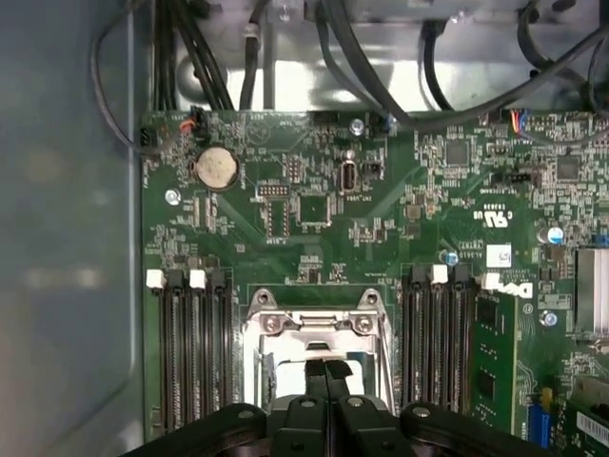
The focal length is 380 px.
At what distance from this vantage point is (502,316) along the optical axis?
16.7 cm

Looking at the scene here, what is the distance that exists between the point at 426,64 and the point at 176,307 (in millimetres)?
183

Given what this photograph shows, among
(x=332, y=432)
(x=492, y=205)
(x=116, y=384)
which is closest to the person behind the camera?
(x=332, y=432)

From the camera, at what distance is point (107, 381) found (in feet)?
0.539

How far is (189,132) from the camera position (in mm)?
193

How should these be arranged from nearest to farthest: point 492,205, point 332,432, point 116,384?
point 332,432, point 116,384, point 492,205

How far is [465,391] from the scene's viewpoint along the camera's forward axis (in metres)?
0.191

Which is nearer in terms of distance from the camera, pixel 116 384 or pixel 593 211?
pixel 116 384

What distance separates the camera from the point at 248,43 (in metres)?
0.206

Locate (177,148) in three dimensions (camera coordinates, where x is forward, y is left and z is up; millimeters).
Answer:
(193, 64, 43)

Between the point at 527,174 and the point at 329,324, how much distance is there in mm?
123

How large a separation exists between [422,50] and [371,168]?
0.075 meters

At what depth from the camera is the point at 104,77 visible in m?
0.161

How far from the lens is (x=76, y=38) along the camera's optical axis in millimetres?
141

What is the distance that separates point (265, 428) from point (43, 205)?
0.101 meters

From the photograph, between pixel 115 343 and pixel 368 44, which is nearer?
pixel 115 343

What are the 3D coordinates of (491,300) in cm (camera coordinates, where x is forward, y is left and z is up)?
(17.4, -8.8, -3.1)

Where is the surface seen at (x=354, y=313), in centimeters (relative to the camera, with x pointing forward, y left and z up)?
(18.9, -2.6, -4.1)

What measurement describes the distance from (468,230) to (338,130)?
8.5 cm

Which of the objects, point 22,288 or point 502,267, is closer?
point 22,288

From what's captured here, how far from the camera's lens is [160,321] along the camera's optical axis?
190 millimetres

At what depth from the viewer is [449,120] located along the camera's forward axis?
0.184 metres

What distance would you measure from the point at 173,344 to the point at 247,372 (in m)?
0.041
